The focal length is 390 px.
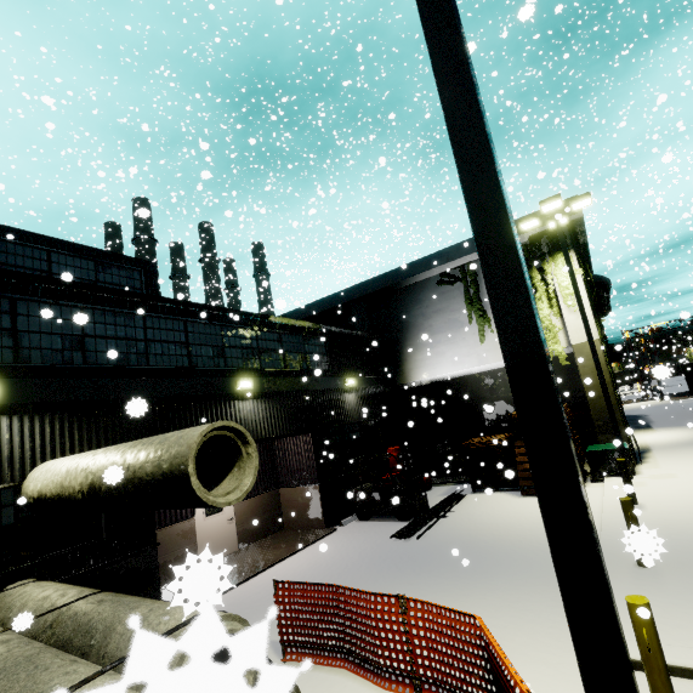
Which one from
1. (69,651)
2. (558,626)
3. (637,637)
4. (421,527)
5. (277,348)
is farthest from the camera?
(277,348)

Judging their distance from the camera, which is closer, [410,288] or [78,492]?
[78,492]

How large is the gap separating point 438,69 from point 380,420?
1730 cm

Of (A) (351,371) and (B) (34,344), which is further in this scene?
(A) (351,371)

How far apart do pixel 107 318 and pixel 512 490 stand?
47.3 ft

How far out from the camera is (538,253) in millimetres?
16935

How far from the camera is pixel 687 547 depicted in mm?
7174

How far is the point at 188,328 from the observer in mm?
11449

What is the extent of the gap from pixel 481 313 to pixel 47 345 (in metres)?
16.1

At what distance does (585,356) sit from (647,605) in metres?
13.4

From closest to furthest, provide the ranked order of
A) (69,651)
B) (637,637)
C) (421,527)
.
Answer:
(637,637), (69,651), (421,527)

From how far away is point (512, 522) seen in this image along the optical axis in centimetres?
1091

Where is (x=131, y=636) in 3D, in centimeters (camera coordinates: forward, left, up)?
(416, 231, -312)

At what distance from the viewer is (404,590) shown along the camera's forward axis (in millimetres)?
7923

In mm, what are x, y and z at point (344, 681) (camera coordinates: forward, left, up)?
(5439, 32, -4784)

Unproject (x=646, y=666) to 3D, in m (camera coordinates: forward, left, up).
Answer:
(3.71, -2.97, -3.17)

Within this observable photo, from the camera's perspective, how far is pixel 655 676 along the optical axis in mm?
3642

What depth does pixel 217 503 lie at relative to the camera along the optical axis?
186 inches

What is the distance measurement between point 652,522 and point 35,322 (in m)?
14.4

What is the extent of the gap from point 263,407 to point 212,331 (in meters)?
2.91

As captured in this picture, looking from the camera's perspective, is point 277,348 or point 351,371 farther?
point 351,371

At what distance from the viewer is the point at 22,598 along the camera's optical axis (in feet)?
19.9

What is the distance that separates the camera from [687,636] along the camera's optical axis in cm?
482
